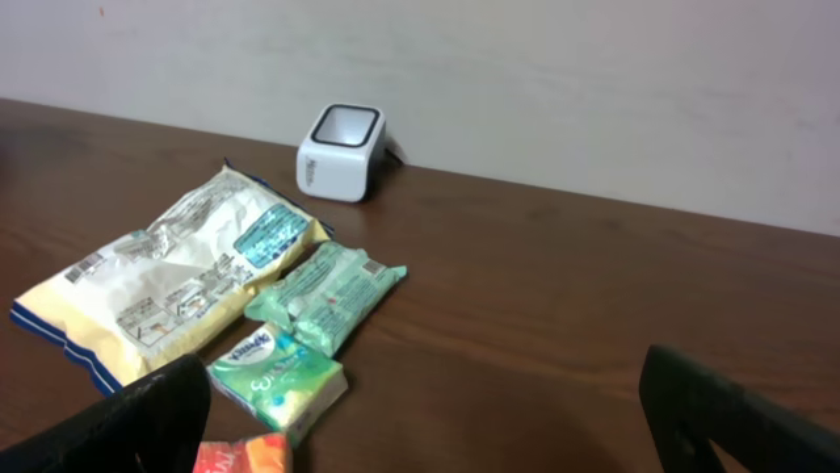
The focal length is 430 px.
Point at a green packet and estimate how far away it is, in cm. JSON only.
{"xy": [319, 301], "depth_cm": 31.8}
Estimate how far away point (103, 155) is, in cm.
59.0
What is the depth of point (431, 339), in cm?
32.9
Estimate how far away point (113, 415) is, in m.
0.07
